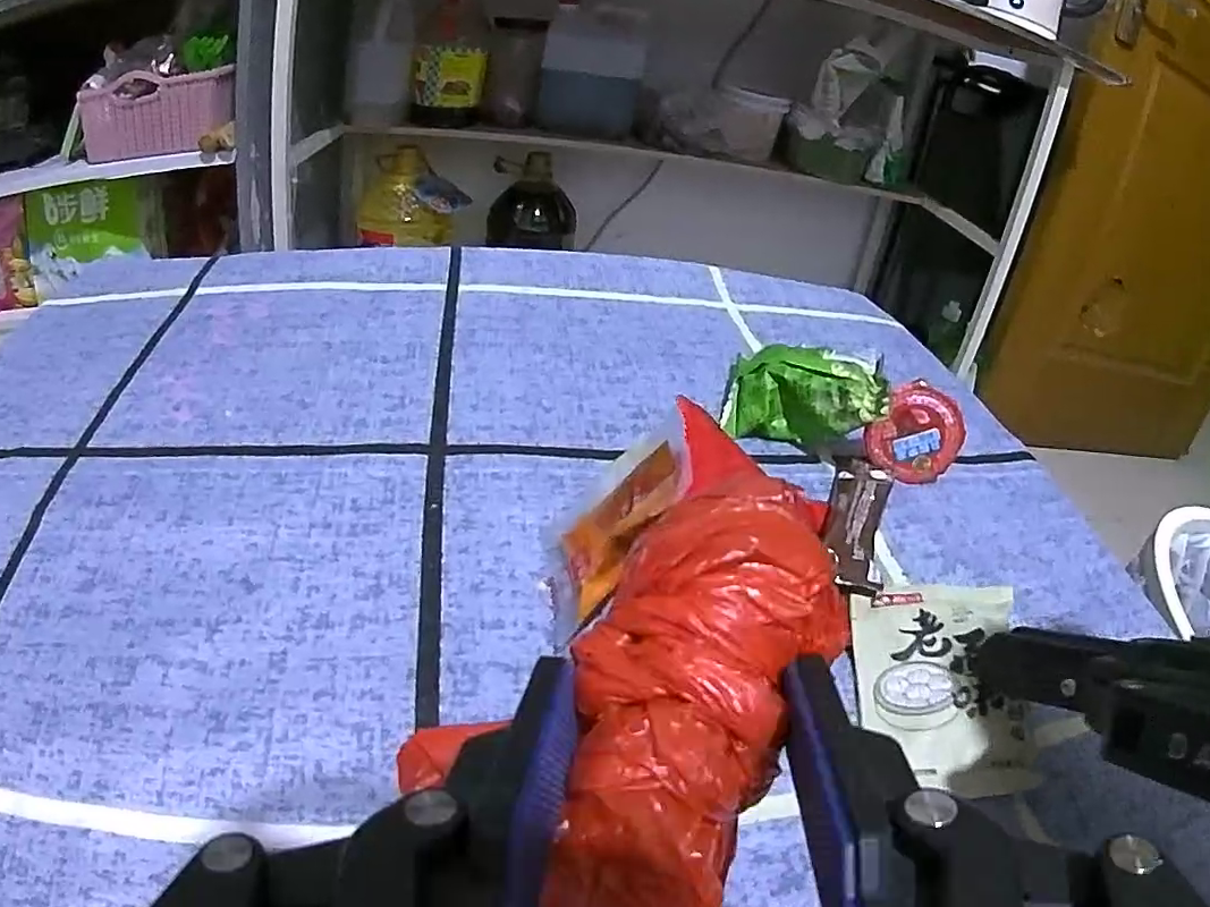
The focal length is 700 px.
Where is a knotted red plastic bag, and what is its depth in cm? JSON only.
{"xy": [727, 592], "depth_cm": 12.0}
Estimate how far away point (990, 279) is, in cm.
93.9
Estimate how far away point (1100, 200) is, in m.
0.958
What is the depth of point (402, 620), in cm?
19.5
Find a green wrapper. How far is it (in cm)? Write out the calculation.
Position in the image: (809, 397)
Opposite edges: (799, 444), (815, 348)
Apparent span = sqrt((815 - 799)^2 + (444 - 348)^2) = 97 px
Real span ≈ 4.5 cm
Distance from the camera = focal length * real span / apparent span = 700 * 4.5 / 97 = 32.5 cm
